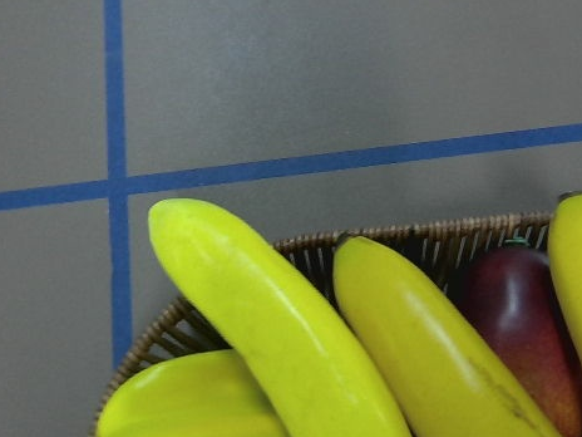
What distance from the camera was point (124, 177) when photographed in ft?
1.03

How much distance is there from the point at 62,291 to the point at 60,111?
101mm

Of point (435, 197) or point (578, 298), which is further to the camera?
point (435, 197)

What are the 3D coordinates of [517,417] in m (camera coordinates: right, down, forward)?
(0.072, 0.064, 0.181)

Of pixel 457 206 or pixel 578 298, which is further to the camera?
pixel 457 206

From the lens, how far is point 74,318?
11.65 inches

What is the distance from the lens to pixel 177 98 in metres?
0.33

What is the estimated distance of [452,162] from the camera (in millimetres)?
315

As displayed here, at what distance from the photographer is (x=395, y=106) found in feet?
1.06

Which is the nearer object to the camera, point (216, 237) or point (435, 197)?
point (216, 237)

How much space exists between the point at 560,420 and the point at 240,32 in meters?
0.26

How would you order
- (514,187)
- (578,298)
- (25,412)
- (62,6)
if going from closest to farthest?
(578,298) → (25,412) → (514,187) → (62,6)

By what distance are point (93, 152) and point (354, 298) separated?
18.0cm

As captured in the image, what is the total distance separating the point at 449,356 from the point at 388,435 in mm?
33

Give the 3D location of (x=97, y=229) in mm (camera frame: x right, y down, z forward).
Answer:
(-102, 6, 308)

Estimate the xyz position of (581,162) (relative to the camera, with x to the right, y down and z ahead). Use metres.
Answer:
(0.159, -0.031, 0.314)

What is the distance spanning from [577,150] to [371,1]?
144mm

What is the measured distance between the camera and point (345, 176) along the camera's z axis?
1.029 feet

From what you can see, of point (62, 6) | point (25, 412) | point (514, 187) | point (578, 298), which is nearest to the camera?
point (578, 298)

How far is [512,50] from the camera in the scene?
13.07 inches

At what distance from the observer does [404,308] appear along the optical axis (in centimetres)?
20.3

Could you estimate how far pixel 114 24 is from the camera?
0.34m

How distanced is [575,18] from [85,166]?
0.29 m
